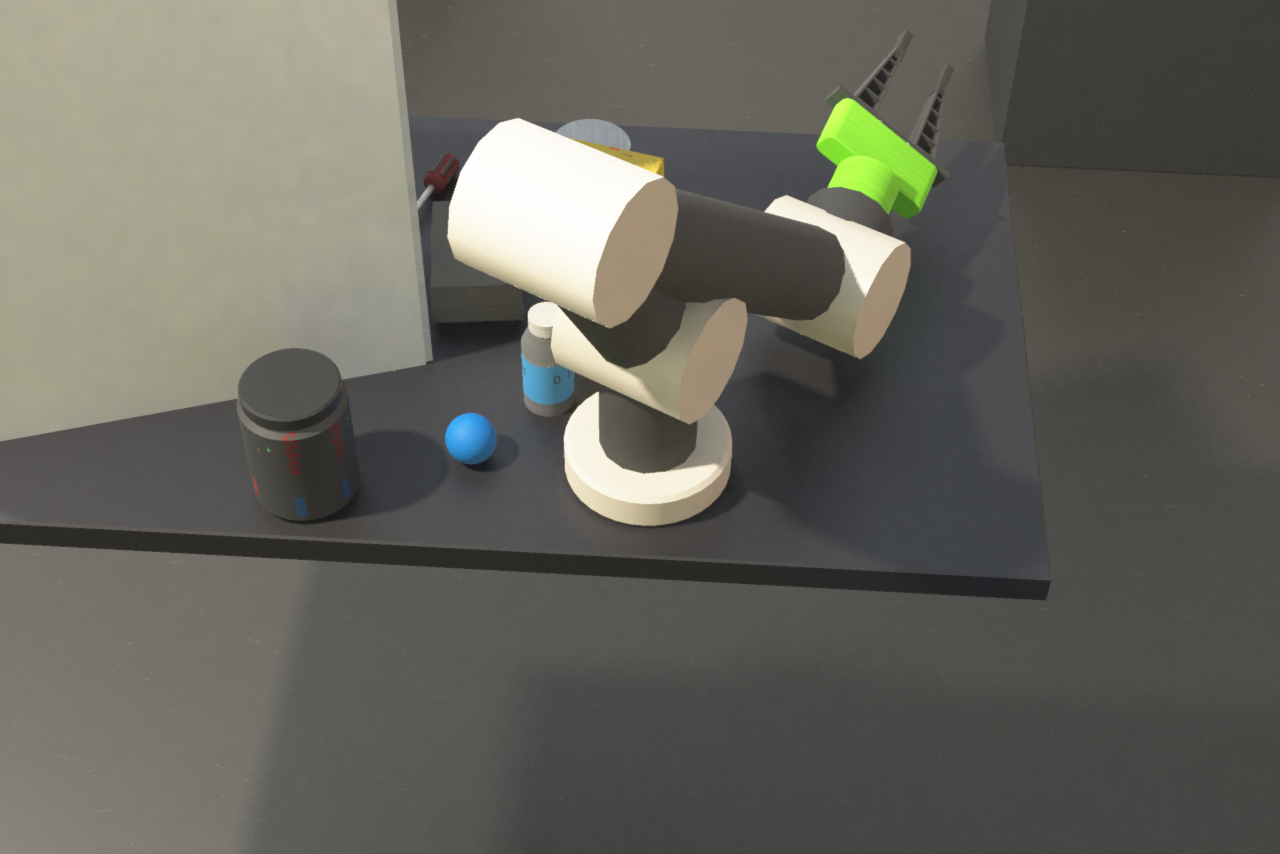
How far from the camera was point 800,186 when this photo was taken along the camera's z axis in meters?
1.84

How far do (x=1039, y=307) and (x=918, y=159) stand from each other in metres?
1.31

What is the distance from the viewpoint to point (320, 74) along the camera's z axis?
4.684ft

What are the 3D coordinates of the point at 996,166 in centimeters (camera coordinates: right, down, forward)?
(35.1, -25.7, 186.8)

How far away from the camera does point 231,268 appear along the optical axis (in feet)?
5.05

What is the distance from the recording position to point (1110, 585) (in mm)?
2606

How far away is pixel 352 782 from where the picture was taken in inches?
93.79

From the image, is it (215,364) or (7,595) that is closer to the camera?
(215,364)

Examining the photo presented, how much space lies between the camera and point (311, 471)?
4.932 ft

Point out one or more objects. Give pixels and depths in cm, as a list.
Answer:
- screwdriver [439,176]: 182.0 cm
- jar [298,434]: 147.3 cm

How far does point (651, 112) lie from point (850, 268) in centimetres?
179.5

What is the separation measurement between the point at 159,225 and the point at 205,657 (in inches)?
44.88

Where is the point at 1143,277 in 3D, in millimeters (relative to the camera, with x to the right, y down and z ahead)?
(806, -239, 3034)

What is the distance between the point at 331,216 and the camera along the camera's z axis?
5.013 ft

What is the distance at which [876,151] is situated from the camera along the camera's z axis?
170.3cm

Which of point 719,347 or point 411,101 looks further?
point 411,101

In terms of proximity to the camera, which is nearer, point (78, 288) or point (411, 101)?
point (78, 288)

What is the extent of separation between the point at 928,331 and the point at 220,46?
0.68 metres
